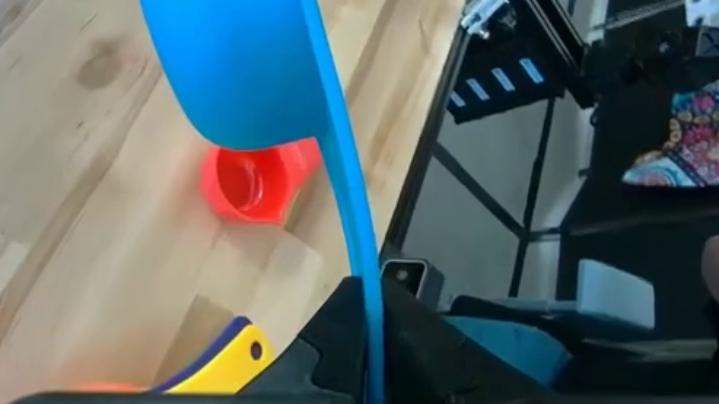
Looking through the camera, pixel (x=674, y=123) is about 2307 millimeters away.
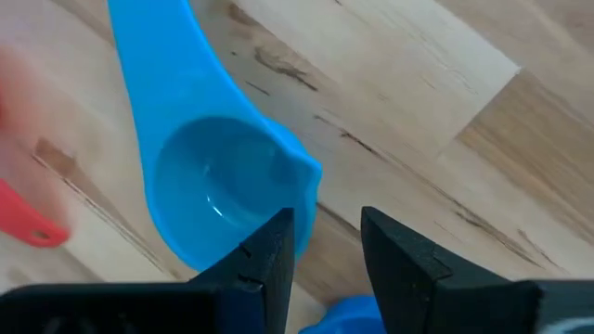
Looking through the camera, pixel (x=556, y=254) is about 119 millimeters away.
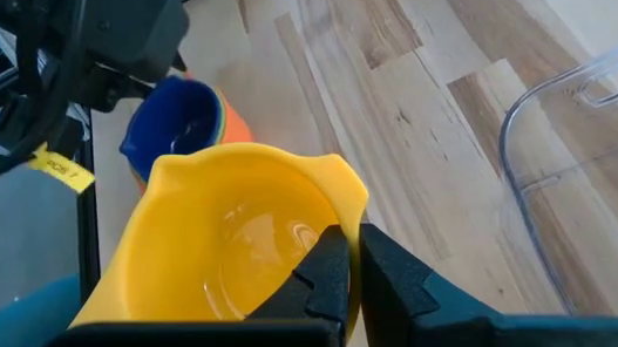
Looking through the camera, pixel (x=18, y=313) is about 667 millimeters away.
